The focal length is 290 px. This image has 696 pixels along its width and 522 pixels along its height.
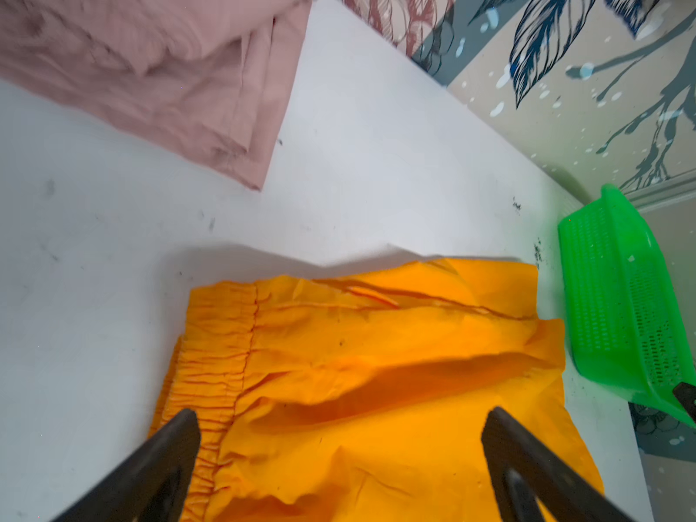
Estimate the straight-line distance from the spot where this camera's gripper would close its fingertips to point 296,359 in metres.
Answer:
0.112

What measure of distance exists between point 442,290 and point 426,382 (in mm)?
98

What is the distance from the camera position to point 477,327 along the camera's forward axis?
34.0 cm

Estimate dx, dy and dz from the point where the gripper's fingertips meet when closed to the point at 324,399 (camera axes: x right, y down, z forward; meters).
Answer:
(-0.014, 0.046, 0.122)

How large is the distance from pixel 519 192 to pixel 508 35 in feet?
0.817

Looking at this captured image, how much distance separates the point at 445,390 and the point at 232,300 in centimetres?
20.9

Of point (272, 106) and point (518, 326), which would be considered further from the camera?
point (518, 326)

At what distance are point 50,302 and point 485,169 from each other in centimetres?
57.0

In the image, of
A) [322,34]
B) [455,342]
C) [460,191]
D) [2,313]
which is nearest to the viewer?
[2,313]

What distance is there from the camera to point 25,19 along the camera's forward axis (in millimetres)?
175

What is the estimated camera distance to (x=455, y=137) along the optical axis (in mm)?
488

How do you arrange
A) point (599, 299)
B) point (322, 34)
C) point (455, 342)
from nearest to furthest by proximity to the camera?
point (455, 342), point (322, 34), point (599, 299)

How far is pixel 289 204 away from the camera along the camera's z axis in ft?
0.920

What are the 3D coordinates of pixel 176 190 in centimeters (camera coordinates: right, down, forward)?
(-13.5, -5.2, 22.6)

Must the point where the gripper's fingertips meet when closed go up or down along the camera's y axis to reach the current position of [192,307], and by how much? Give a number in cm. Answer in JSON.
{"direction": "up", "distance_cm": 2.2}

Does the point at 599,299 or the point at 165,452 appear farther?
the point at 599,299

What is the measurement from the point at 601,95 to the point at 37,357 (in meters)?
0.790

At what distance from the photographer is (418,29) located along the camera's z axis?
0.448 meters

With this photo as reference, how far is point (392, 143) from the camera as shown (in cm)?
39.2

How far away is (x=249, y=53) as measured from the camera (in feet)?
0.876

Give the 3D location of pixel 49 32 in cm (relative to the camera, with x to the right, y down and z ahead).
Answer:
(-19.0, -13.6, 17.7)

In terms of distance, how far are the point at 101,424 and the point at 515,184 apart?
660 millimetres

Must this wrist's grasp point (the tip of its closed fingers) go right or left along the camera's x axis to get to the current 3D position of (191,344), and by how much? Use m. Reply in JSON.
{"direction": "left", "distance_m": 0.090}

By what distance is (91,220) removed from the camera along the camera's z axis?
191 millimetres

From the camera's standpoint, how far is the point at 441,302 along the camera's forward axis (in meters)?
0.332

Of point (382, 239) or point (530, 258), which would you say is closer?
point (382, 239)

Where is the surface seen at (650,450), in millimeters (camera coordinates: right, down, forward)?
(604, 354, 613)
